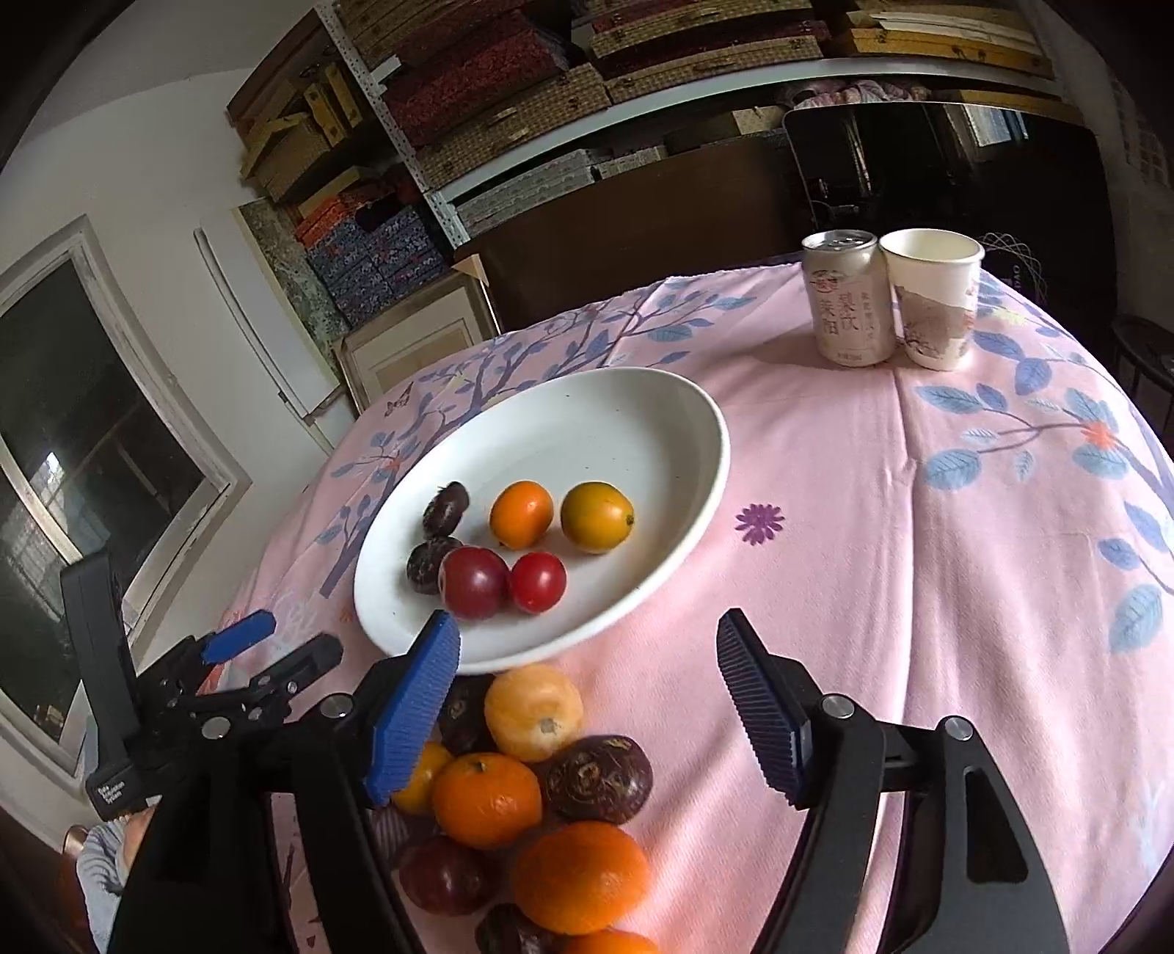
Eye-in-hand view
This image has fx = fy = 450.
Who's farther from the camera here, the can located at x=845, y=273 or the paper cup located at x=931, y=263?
can

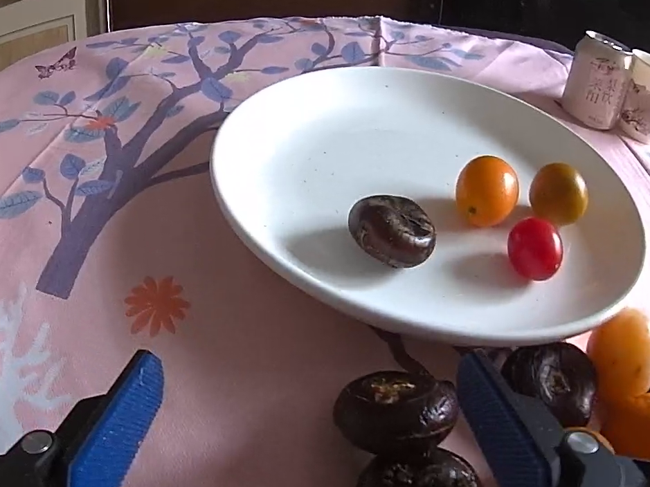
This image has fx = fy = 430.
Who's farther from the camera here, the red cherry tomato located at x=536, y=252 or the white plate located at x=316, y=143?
white plate

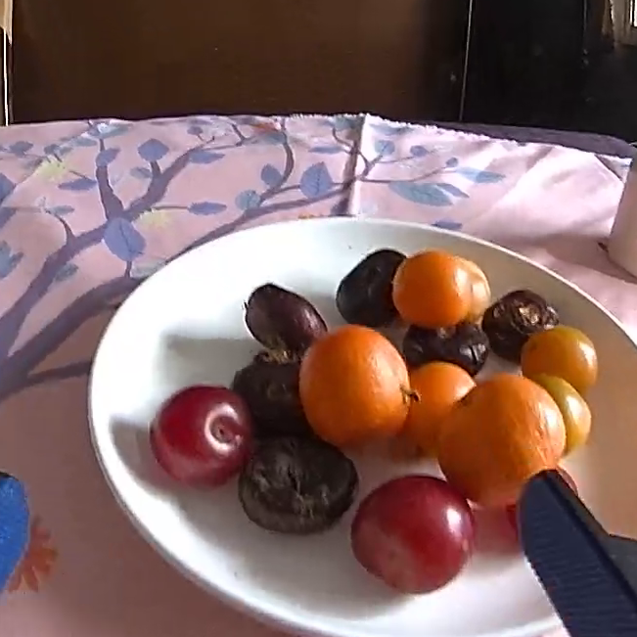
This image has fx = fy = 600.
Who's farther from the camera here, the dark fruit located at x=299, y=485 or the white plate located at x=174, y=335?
white plate

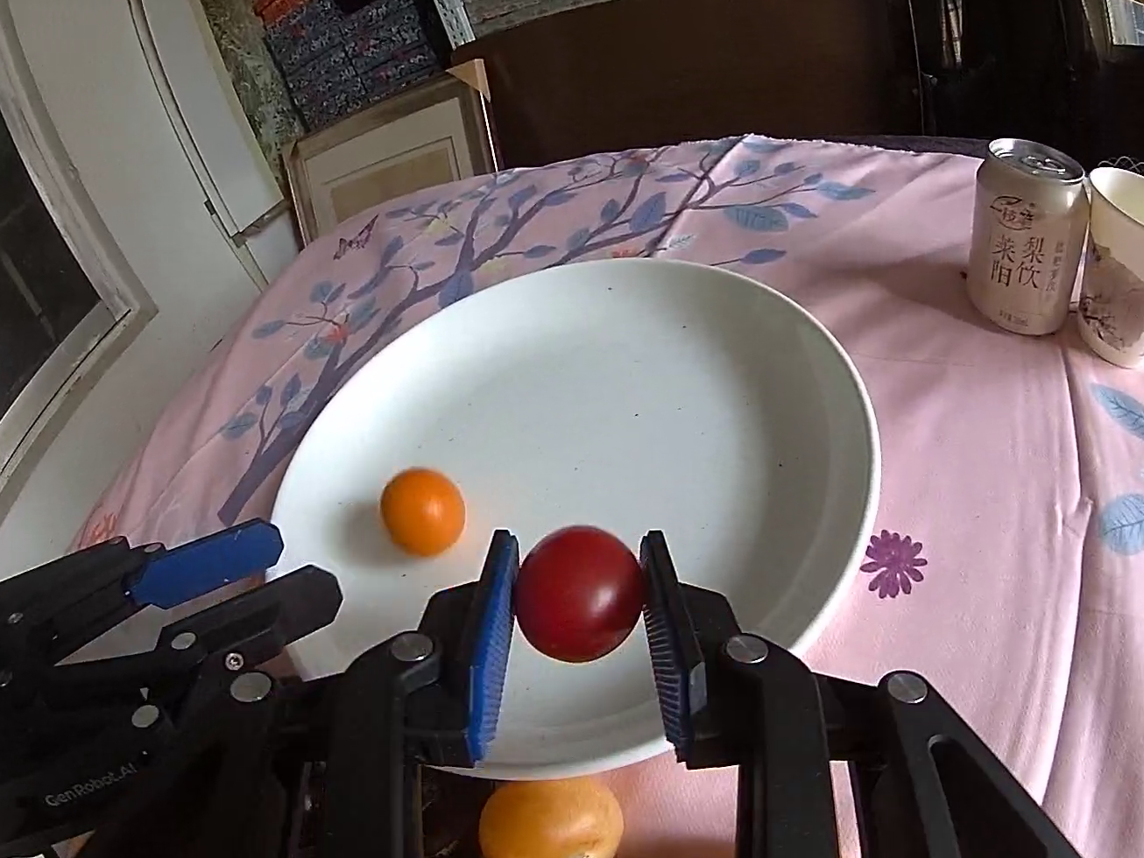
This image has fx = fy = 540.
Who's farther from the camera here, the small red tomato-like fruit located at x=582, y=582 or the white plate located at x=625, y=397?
white plate

